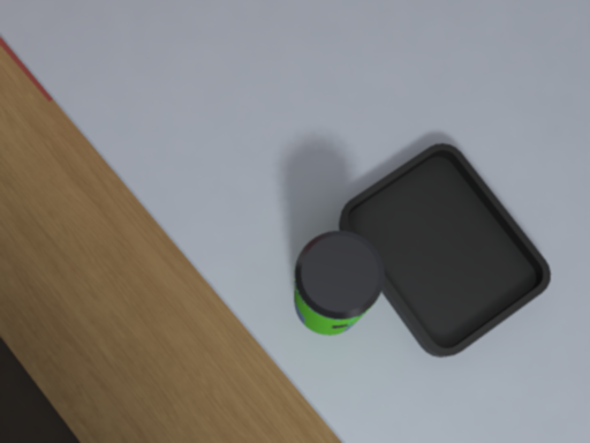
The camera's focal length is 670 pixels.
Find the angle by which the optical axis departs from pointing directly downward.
14°
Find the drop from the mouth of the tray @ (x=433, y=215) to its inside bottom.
1.6 cm
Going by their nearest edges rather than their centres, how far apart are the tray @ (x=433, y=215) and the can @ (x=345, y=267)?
1.2 cm
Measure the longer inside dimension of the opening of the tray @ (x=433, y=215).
12.9 cm
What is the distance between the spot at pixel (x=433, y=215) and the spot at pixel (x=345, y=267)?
16.5 cm
